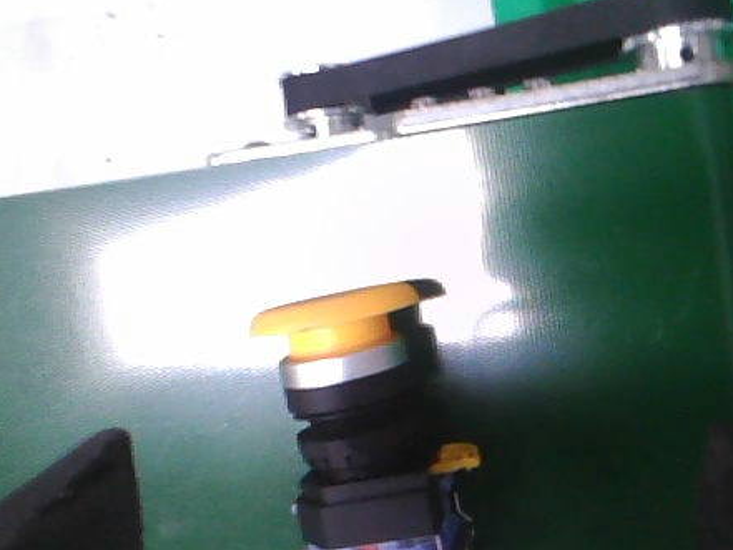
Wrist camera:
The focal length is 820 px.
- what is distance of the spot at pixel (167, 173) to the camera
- roughly 20.7 cm
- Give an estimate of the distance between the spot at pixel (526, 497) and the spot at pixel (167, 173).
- roughly 11.7 cm
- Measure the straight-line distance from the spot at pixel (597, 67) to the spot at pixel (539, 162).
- roughly 3.0 cm
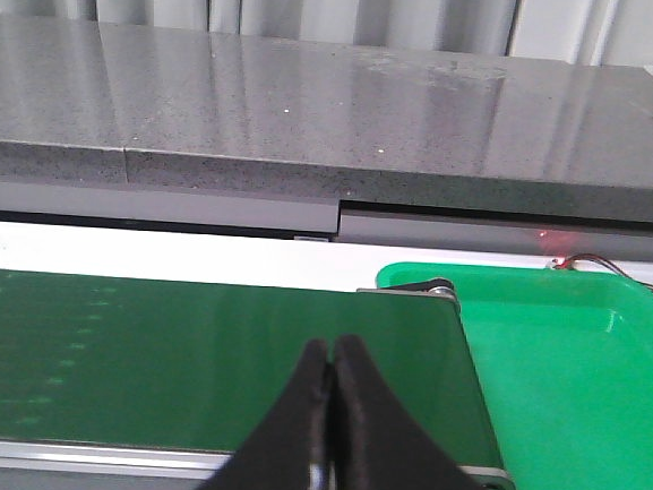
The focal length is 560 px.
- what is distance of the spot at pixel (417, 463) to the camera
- roughly 7.0 cm
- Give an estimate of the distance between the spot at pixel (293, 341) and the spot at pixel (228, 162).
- roughly 25.7 cm
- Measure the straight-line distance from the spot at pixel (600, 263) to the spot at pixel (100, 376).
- roughly 51.7 cm
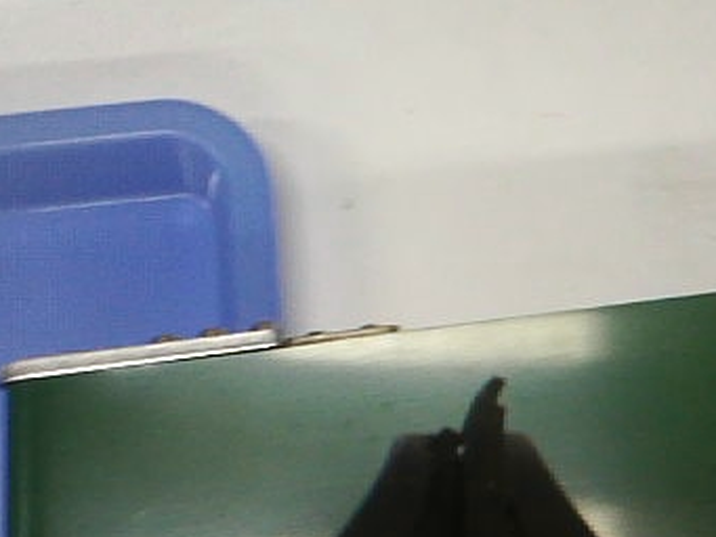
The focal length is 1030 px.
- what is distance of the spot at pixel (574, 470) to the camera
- roughly 28.5 cm
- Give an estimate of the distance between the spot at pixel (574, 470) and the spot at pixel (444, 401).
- roughly 4.1 cm
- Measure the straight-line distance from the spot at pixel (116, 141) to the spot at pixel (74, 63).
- roughly 6.2 cm
